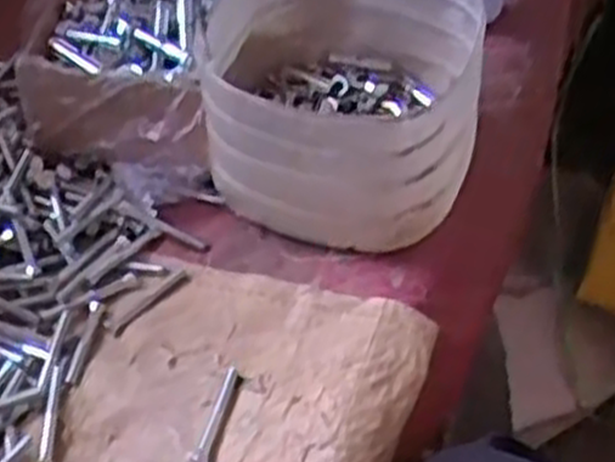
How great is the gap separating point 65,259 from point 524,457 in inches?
11.57

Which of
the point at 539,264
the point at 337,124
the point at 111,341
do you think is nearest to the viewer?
the point at 337,124

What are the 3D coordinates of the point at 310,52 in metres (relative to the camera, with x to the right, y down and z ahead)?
(0.002, -0.118, 0.634)

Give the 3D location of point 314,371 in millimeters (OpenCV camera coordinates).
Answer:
(4, 76, 519)

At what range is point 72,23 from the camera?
2.040 ft

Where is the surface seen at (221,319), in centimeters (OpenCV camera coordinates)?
(-4.9, 5.0, 54.8)

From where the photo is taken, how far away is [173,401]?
51.5 centimetres

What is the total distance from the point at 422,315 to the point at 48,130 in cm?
26.0

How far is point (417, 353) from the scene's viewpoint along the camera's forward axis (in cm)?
52.6

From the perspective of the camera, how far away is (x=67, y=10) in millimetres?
627

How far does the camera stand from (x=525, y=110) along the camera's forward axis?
2.190 feet

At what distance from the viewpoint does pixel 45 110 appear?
1.931 ft

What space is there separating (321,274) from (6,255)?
19.0 centimetres

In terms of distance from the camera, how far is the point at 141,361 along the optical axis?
0.534 m

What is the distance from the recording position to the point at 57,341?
54.4 centimetres

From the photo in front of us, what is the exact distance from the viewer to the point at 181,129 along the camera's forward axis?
22.03 inches

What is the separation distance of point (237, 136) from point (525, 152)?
0.787 ft

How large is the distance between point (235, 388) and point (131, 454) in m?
0.064

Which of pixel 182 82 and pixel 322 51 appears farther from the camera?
pixel 322 51

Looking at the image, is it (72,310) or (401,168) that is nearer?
(401,168)

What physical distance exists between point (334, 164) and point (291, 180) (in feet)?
0.104

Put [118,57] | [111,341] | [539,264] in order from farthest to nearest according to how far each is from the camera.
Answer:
[539,264]
[118,57]
[111,341]

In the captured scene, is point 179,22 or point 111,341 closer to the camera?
point 111,341
